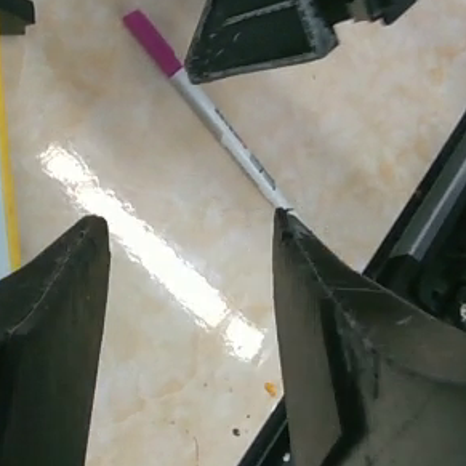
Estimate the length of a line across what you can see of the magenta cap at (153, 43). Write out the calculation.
Physical size ≈ 4.4 cm
Edges: (129, 13), (177, 72)
Apparent size = √((177 - 129)² + (72 - 13)²) = 76 px
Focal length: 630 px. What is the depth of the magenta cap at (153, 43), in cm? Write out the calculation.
Depth = focal length × physical size / apparent size = 630 × 4.4 / 76 = 36.5 cm
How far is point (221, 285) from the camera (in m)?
0.355
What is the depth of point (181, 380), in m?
0.334
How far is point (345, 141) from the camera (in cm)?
41.2
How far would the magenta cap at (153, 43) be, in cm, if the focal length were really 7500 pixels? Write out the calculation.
Depth = focal length × physical size / apparent size = 7500 × 4.4 / 76 = 434.2 cm
